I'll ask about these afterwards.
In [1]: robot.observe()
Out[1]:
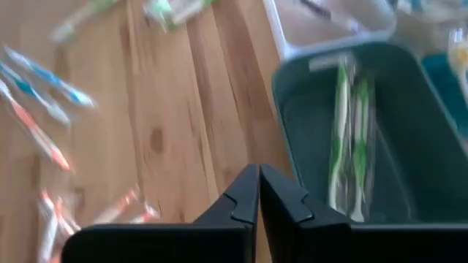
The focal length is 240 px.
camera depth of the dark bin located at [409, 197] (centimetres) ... 25.5
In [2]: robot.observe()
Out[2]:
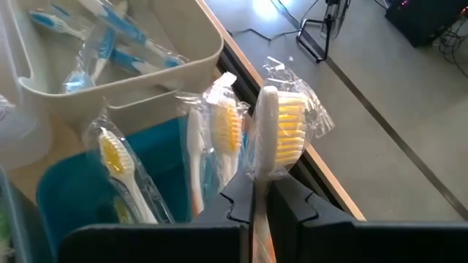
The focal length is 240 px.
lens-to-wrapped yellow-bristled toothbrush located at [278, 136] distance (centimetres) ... 8.6
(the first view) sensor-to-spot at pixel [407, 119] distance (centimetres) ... 24.8
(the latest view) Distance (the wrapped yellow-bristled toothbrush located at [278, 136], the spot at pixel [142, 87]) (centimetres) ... 11.4
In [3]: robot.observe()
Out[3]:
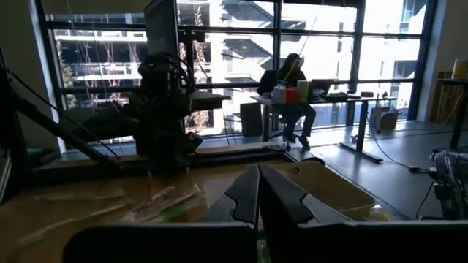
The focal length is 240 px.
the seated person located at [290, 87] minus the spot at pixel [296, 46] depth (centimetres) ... -122.8
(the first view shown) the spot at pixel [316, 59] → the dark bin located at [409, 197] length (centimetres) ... 18.2
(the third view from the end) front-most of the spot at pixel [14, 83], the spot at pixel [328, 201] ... spot at pixel [328, 201]
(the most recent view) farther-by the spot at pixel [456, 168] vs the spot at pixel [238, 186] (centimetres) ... 149.3
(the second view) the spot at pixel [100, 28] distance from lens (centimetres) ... 23.5
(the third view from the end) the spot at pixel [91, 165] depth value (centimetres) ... 29.6
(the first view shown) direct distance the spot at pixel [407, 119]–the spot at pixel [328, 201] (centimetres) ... 12.1
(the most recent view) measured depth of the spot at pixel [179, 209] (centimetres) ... 49.9
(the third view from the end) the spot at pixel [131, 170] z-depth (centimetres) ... 29.1
